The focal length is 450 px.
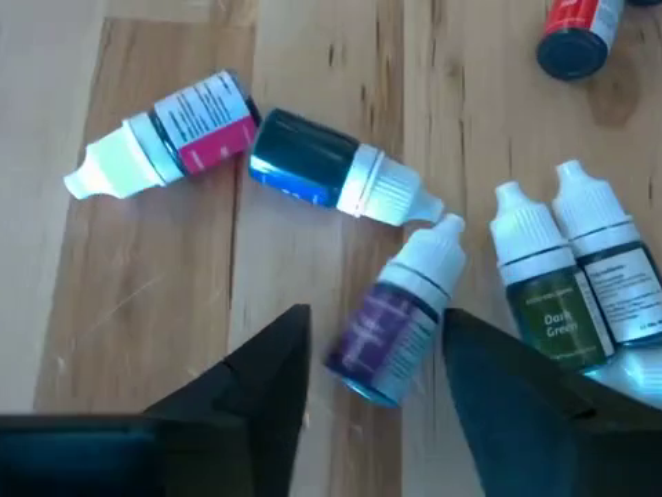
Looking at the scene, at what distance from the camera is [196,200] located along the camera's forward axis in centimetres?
11.9

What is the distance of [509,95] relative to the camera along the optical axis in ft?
0.433

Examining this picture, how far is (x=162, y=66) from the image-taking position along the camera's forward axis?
0.421 feet

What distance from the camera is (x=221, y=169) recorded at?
0.399 feet

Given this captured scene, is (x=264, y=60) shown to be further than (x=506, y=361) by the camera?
Yes

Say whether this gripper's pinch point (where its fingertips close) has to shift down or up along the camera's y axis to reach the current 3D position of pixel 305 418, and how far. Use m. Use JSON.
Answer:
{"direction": "down", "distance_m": 0.021}

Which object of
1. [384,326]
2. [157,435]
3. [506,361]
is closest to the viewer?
[157,435]

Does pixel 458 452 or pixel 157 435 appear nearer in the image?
pixel 157 435

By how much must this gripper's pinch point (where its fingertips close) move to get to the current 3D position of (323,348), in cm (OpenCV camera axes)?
(-1.5, 0.5, 0.2)

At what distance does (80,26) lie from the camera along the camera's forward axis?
0.130 meters

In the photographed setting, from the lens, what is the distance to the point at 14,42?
0.127 m

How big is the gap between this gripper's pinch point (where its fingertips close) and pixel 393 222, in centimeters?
2.7

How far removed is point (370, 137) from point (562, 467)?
0.095 meters

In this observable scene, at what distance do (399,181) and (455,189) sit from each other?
0.024 meters

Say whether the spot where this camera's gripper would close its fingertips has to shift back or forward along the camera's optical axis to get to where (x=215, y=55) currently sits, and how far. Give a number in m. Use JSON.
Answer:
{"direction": "forward", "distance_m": 0.021}

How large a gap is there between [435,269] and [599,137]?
0.243ft

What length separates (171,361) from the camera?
109 millimetres

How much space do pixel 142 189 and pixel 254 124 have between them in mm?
35

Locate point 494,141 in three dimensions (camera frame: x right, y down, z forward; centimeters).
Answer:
(4.8, -3.1, 12.8)

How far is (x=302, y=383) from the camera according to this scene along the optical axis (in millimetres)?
81

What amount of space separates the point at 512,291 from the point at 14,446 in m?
0.100

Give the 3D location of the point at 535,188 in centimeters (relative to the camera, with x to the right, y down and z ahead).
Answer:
(5.8, -1.7, 12.5)

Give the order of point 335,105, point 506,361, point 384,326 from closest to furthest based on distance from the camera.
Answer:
point 506,361 < point 384,326 < point 335,105

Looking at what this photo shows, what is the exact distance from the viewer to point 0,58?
0.126 meters

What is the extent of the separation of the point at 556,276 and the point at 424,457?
0.175 feet

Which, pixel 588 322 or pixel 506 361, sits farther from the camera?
pixel 588 322

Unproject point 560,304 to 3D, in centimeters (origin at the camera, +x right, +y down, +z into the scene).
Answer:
(5.3, 1.3, 10.0)
